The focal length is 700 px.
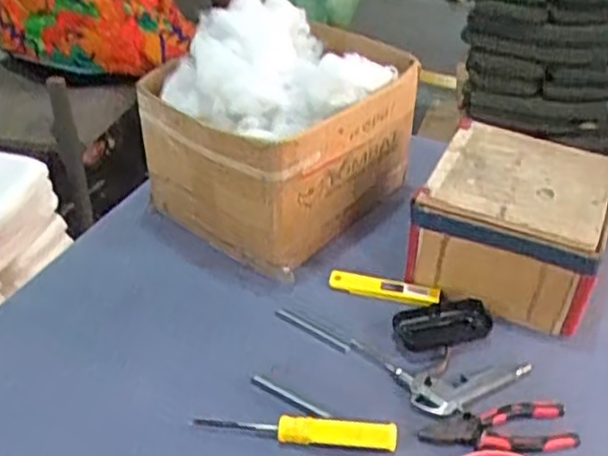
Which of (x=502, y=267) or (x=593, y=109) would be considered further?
(x=593, y=109)

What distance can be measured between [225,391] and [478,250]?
1.029 feet

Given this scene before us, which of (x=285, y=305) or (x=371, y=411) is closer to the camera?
(x=371, y=411)

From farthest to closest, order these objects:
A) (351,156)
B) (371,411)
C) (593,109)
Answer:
(593,109)
(351,156)
(371,411)

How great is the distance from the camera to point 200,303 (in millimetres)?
838

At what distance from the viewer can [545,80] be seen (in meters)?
2.007

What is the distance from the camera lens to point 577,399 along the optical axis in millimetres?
733

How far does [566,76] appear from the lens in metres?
1.988

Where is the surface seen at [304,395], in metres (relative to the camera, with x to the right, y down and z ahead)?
(0.001, 0.174, 0.731)

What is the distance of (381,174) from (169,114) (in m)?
0.298

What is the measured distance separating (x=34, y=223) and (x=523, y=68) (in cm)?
137.7

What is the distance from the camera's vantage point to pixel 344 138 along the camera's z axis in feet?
2.805

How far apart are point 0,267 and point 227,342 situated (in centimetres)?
91.3

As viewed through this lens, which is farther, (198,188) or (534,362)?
(198,188)

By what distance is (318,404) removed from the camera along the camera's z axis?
722 millimetres

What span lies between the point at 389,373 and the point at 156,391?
0.248 m

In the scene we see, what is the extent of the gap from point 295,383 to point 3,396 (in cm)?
31.9

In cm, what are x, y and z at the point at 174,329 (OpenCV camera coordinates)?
(-14.8, 11.6, 80.7)

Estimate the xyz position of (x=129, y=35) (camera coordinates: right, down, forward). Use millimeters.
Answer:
(-474, -522, 1918)

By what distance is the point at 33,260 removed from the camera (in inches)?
62.32

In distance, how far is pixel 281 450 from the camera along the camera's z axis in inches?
26.68

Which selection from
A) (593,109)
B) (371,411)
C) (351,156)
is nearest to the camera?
(371,411)

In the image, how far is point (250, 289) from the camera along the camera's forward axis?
866 mm
